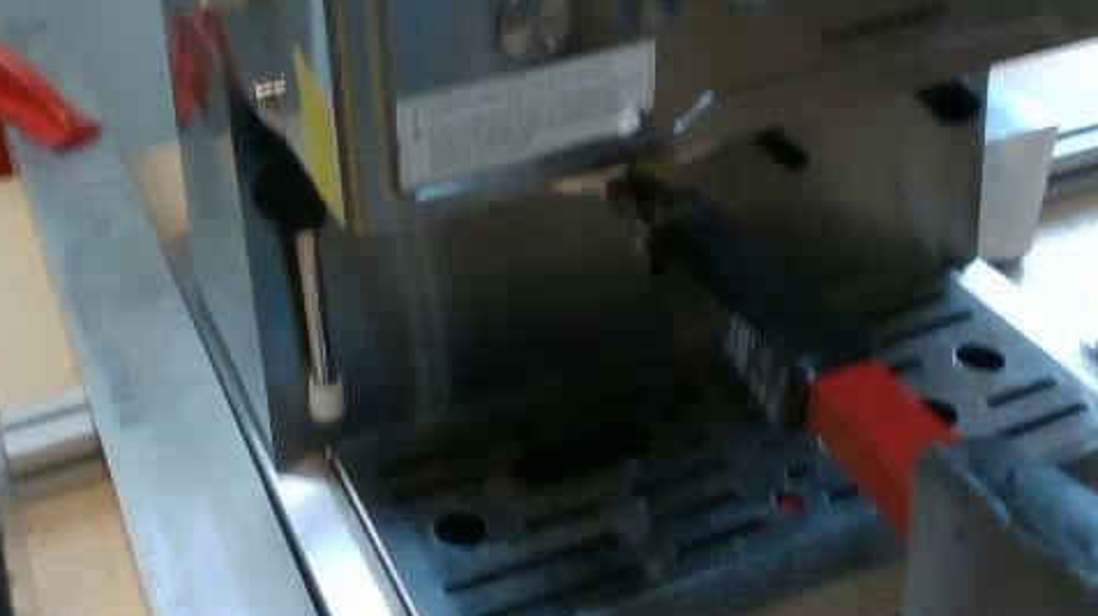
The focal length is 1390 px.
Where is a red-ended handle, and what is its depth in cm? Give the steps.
Location: (868, 418)
Opposite edges: (847, 469), (921, 407)
Size in the image = √((921 − 847)² + (469 − 407)²) = 97 px
Actual size ≈ 2.2 cm
Depth = focal length × actual size / size in the image = 1390 × 2.2 / 97 = 31.5 cm
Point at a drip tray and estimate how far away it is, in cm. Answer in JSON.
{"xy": [524, 524], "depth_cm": 48.6}
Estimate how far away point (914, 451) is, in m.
0.31
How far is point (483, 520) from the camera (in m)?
0.49
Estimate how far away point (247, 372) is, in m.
0.54
